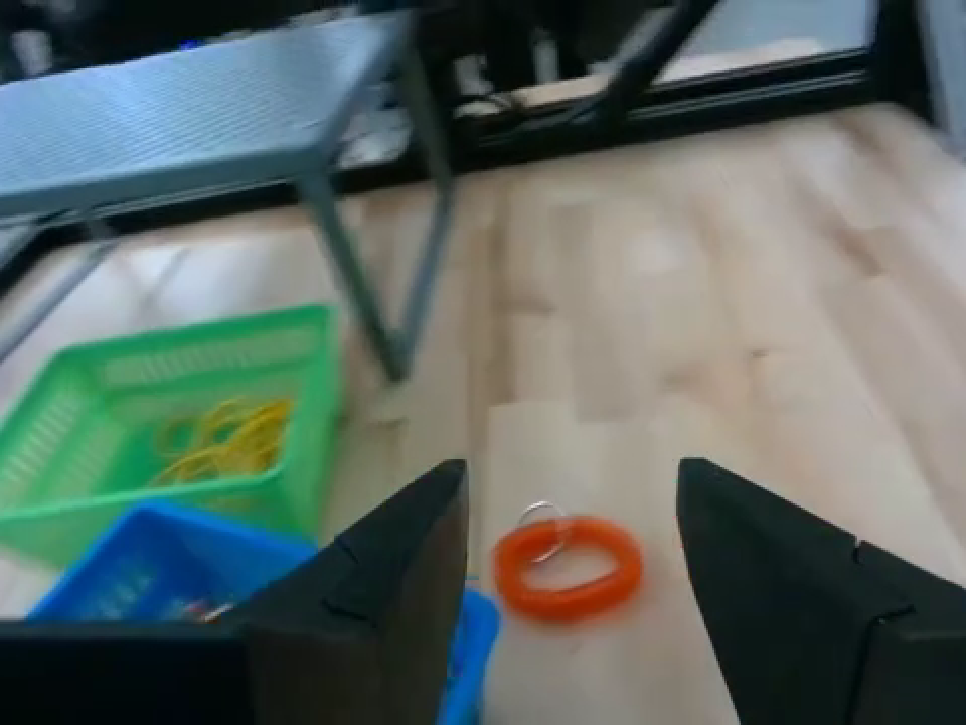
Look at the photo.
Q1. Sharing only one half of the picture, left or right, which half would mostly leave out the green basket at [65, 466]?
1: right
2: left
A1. 1

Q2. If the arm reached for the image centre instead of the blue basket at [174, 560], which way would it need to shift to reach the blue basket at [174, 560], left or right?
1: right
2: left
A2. 2

